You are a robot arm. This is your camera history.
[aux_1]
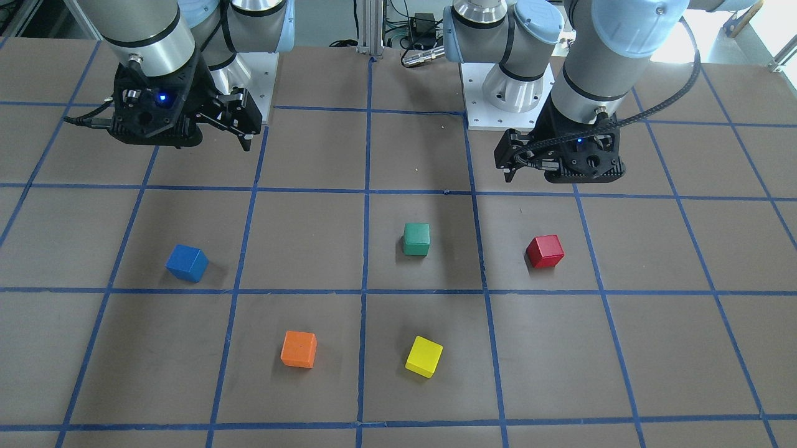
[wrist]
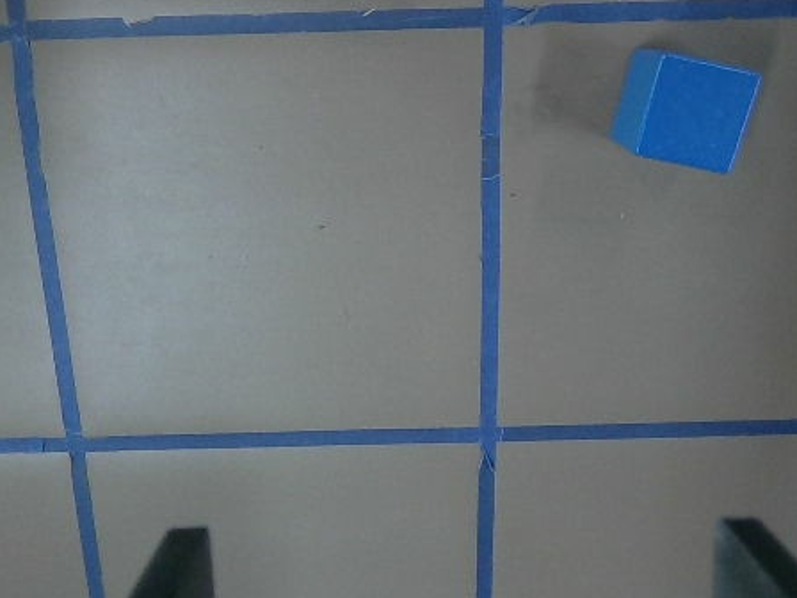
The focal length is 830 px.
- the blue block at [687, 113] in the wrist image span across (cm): 6.4
